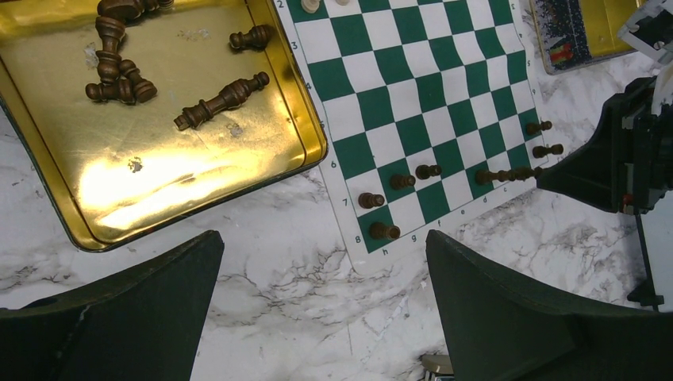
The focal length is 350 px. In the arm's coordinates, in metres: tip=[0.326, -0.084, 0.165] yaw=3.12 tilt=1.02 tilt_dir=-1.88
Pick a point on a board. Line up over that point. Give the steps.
Board: at (417, 67)
Spot straight below the gripper: (251, 232)
Offset right in the picture ≈ 0.166 m
Offset up in the picture ≈ 0.171 m
Picture right, in the arm's axes = (cos(yaw), sin(yaw)) = (cos(3.12), sin(3.12)) = (-1.000, 0.022)
Picture up, in the arm's axes = (-sin(yaw), cos(yaw)) = (-0.022, -1.000)
Move = offset right * picture right + offset up * picture up = 0.166 * (-1.000, 0.022) + 0.171 * (-0.022, -1.000) = (-0.170, -0.167) m
Goal = tip + move = (0.326, -0.084) + (-0.170, -0.167) = (0.156, -0.251) m
Length of the move = sqrt((-0.170)^2 + (-0.167)^2) = 0.238 m
Lined up already (within 0.02 m)? 0.238 >= 0.02, so no
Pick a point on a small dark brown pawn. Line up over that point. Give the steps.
Small dark brown pawn: at (382, 232)
Spot straight below the gripper: (251, 232)
Offset right in the picture ≈ 0.115 m
Offset up in the picture ≈ -0.001 m
Picture right, in the arm's axes = (cos(yaw), sin(yaw)) = (cos(3.12), sin(3.12)) = (-1.000, 0.022)
Picture up, in the arm's axes = (-sin(yaw), cos(yaw)) = (-0.022, -1.000)
Move = offset right * picture right + offset up * picture up = 0.115 * (-1.000, 0.022) + (-0.001) * (-0.022, -1.000) = (-0.115, 0.004) m
Goal = tip + move = (0.326, -0.084) + (-0.115, 0.004) = (0.211, -0.080) m
Length of the move = sqrt((-0.115)^2 + 0.004^2) = 0.115 m
Lined up already (within 0.02 m)? 0.115 >= 0.02, so no
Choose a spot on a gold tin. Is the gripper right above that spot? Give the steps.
Gold tin: at (134, 174)
Spot straight below the gripper: (251, 232)
Offset right in the picture ≈ -0.085 m
Offset up in the picture ≈ 0.042 m
Picture right, in the arm's axes = (cos(yaw), sin(yaw)) = (cos(3.12), sin(3.12)) = (-1.000, 0.022)
Picture up, in the arm's axes = (-sin(yaw), cos(yaw)) = (-0.022, -1.000)
Move = offset right * picture right + offset up * picture up = -0.085 * (-1.000, 0.022) + 0.042 * (-0.022, -1.000) = (0.084, -0.044) m
Goal = tip + move = (0.326, -0.084) + (0.084, -0.044) = (0.410, -0.128) m
Length of the move = sqrt(0.084^2 + (-0.044)^2) = 0.095 m
Lined up (within 0.02 m)? 0.095 >= 0.02, so no
